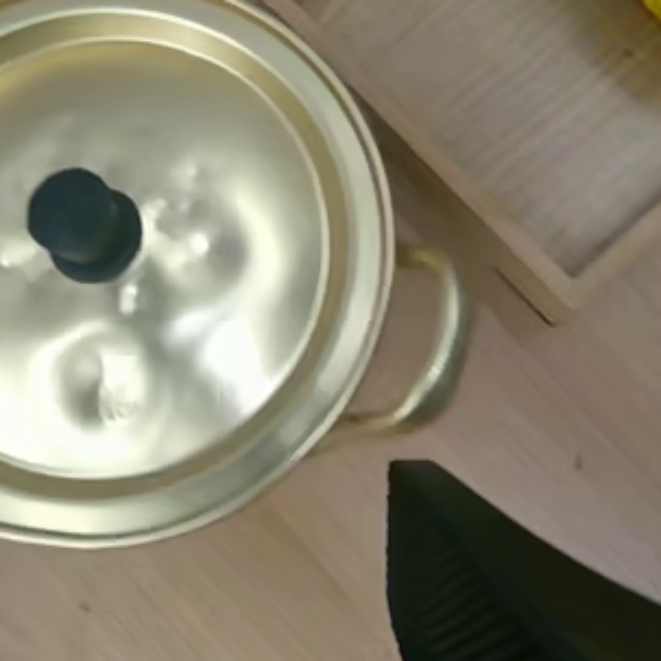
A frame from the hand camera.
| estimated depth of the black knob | 21.6 cm |
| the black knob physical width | 3.4 cm |
